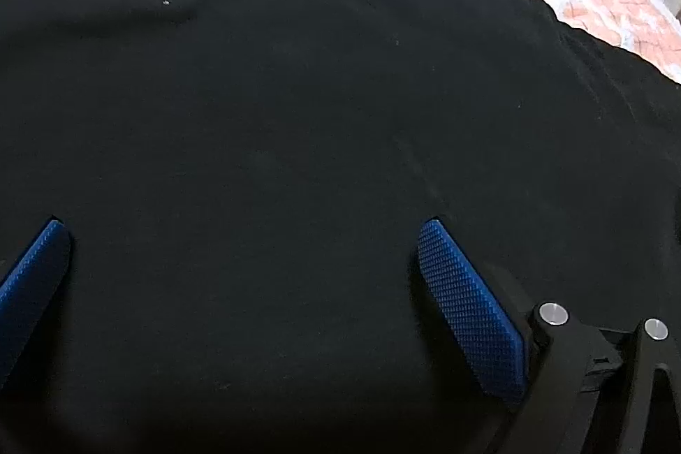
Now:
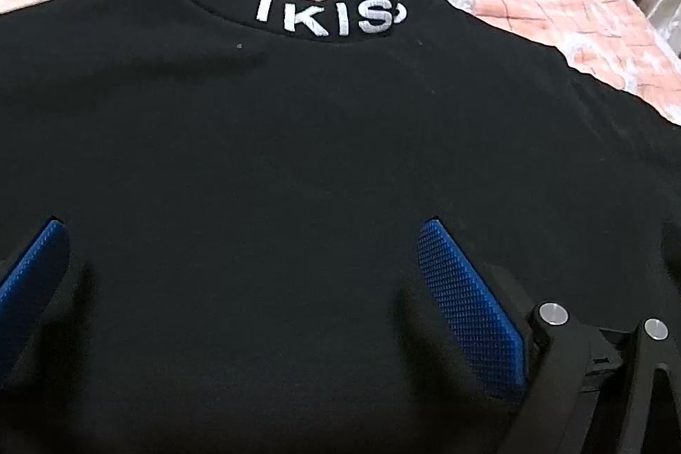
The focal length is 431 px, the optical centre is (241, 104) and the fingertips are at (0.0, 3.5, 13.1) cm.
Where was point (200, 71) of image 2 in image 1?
[128, 30]
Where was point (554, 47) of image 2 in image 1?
out of view
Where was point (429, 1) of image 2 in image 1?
out of view
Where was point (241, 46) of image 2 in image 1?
[169, 2]
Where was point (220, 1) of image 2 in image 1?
out of view
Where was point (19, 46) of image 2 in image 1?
out of view
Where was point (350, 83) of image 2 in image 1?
[302, 37]
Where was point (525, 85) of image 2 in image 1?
[509, 39]
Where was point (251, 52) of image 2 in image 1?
[183, 7]
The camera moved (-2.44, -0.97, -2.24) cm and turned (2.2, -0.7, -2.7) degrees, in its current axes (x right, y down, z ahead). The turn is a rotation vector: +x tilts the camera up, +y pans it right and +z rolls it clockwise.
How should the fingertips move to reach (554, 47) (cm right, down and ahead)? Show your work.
Match in image 1: out of view, so can't triangulate
Depth ≈ 24.6 cm
Right of the camera ≈ 22.3 cm
Down from the camera ≈ -4.0 cm
From the fingertips = (right, down, depth) − fingertips = (22.3, -4.0, 24.6) − (0.0, 3.5, 13.1) = (22.3, -7.5, 11.5) cm
If I closed now, would that point be between the fingertips? no
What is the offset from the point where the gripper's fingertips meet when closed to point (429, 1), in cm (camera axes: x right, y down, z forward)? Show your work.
Match in image 1: out of view, so can't triangulate
Depth ≈ 24.0 cm
Right of the camera ≈ 11.5 cm
Down from the camera ≈ -6.2 cm
From the fingertips = (right, down, depth) − fingertips = (11.5, -6.2, 24.0) − (0.0, 3.5, 13.1) = (11.5, -9.7, 10.9) cm
If I closed now, would that point be between the fingertips? no
